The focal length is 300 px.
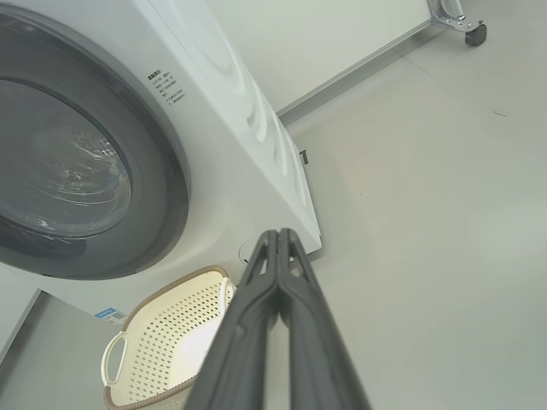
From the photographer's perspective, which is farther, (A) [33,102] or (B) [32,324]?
(B) [32,324]

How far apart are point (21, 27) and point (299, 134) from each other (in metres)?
0.83

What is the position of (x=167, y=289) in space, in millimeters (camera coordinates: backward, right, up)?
(-644, -222, -176)

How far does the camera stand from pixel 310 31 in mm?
938

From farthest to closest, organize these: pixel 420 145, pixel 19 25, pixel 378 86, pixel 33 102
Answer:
pixel 378 86 > pixel 420 145 > pixel 33 102 > pixel 19 25

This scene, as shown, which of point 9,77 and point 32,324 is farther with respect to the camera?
point 32,324

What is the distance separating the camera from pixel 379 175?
71.4 cm

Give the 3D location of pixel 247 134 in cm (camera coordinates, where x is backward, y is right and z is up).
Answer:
(-49.7, -4.3, 11.6)

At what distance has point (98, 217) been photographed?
0.55 metres

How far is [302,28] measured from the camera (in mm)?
931

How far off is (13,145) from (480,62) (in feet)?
3.48

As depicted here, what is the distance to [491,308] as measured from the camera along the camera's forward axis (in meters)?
0.42

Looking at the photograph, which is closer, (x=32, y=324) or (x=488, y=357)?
(x=488, y=357)

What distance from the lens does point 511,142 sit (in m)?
0.58

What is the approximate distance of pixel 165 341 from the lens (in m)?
0.68

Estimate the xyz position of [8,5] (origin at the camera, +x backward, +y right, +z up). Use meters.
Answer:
(-0.320, -0.292, 0.220)

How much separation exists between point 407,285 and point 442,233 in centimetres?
11.8

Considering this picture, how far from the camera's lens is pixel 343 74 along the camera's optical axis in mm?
1035

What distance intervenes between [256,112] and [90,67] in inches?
12.75

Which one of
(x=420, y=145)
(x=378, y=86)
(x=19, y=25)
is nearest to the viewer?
(x=19, y=25)

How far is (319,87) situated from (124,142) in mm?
792

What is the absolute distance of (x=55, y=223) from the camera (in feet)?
1.84

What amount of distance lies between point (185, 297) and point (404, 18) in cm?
104.7
